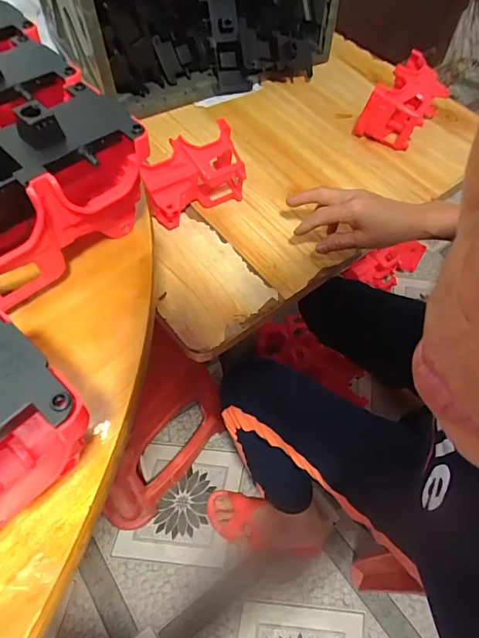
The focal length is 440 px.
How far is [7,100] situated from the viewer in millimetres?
287

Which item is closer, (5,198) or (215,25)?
(5,198)

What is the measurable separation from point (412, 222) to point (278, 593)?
0.725 metres

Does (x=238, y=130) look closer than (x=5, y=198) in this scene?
No

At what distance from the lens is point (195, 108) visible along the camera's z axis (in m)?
0.742

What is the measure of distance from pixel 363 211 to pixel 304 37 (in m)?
0.487

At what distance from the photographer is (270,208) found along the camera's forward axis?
0.621 meters

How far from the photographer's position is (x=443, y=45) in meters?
1.939

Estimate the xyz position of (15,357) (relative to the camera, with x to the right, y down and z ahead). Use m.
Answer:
(-0.092, 0.016, 0.178)

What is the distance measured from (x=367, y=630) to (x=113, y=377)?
807 mm

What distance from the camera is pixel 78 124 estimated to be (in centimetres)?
26.3

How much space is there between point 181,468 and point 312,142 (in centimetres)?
64.3

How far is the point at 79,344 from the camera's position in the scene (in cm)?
28.9

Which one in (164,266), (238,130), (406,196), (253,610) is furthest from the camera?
(253,610)

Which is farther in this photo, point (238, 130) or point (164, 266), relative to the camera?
point (238, 130)

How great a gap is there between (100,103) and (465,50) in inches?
91.89

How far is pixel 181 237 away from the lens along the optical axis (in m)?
0.590

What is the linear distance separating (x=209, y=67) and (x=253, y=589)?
0.951m

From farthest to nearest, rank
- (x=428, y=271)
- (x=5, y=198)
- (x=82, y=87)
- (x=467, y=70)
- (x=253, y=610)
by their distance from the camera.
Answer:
(x=467, y=70)
(x=428, y=271)
(x=253, y=610)
(x=82, y=87)
(x=5, y=198)

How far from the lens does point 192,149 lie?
22.09 inches

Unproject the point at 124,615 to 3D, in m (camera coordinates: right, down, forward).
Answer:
(-0.211, 0.544, 0.800)

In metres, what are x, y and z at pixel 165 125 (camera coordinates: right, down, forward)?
(-0.121, -0.318, 0.716)

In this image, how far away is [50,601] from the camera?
211 mm
